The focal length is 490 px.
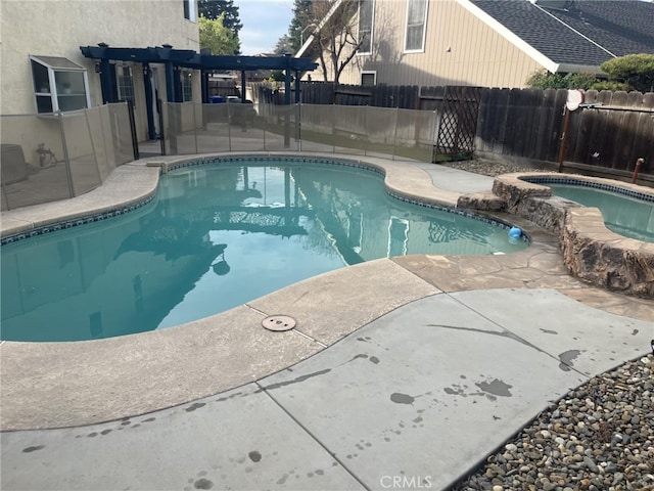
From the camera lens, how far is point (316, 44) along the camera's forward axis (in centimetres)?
2311

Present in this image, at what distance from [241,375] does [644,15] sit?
81.6ft

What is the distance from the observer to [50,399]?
9.79ft

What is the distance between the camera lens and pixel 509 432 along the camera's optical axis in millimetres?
2781

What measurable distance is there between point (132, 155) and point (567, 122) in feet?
35.1

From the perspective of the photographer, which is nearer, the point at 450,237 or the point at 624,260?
the point at 624,260

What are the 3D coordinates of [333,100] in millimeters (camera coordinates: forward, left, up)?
(20312, -277, 6033)

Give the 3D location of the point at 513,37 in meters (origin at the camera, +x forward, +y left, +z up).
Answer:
(15.38, -5.89, 6.57)

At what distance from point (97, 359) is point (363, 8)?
21042 mm

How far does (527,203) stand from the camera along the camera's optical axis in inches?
318

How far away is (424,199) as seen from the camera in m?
9.44

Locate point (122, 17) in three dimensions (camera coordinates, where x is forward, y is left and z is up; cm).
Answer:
(1373, 578, 641)

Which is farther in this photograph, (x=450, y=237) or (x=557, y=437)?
(x=450, y=237)

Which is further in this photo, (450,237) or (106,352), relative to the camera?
(450,237)

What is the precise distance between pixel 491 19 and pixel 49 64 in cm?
1313

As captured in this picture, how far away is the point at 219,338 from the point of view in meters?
3.77

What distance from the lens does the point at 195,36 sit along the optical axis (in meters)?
19.0

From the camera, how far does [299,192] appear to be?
36.7ft

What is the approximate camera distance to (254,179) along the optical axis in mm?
12359

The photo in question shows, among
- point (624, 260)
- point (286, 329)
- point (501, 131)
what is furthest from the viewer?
point (501, 131)

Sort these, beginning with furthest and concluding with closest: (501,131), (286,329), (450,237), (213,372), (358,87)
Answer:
(358,87)
(501,131)
(450,237)
(286,329)
(213,372)

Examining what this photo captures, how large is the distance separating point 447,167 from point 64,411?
38.1 feet

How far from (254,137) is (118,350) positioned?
1171 cm
